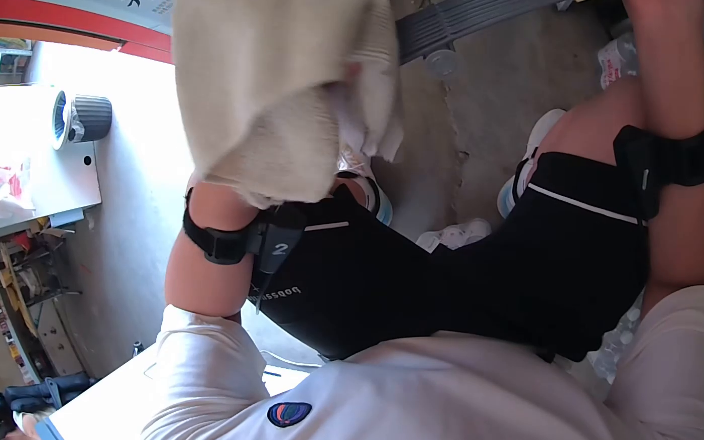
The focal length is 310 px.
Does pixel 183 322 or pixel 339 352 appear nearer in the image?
pixel 183 322

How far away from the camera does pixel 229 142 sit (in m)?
0.14

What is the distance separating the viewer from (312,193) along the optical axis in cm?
19.5

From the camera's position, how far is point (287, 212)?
263 millimetres

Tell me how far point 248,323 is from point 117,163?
815 millimetres

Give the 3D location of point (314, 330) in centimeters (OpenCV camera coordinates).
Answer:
(-4.8, 14.0, 37.6)

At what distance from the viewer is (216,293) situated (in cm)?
27.9

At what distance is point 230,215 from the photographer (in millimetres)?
226

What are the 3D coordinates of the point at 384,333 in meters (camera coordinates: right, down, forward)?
(0.038, 0.139, 0.358)

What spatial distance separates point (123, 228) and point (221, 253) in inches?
44.36

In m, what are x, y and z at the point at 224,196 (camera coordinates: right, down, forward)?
(-0.096, -0.016, 0.217)

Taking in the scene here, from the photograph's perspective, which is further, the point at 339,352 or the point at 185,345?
the point at 339,352

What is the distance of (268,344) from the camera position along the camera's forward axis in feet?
3.15

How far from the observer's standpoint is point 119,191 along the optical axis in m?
0.98

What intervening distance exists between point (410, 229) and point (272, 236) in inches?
21.45

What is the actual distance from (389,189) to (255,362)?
54.2cm

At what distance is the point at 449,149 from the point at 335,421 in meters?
0.66

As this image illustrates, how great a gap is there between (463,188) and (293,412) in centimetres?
63.7

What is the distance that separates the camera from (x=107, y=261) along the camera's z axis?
1.02 meters

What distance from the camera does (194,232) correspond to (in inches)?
9.21
